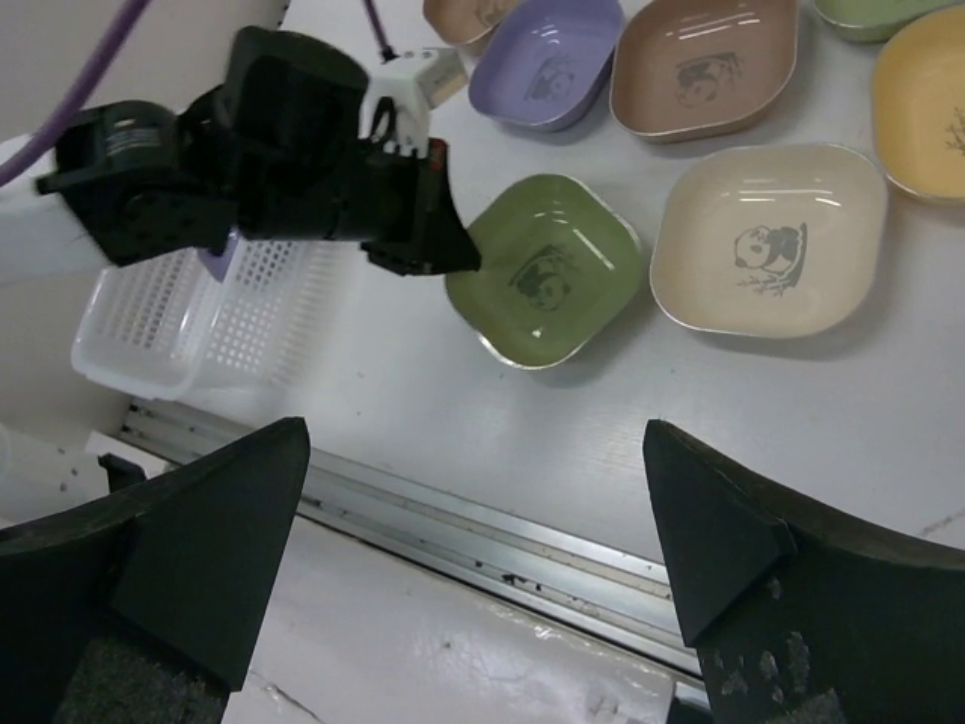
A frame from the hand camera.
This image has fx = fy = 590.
Q: Which horizontal direction in the frame should the gripper slide to get away from the green plate at [561, 270]?
[A] right
[B] left
A: B
Q: Without touching the camera, which way should the yellow plate at [920, 71] be moved sideways so that it's centred horizontally in the frame?
[A] right
[B] left
A: B
Q: So in this frame, is the gripper off to the right or the left of the cream plate at [772, 230]?
[A] right
[B] left
A: B
Q: The green plate at [561, 270] stays where it is. Does the yellow plate at [920, 71] need to move up or down in the image to get there?
[A] up
[B] down
A: B
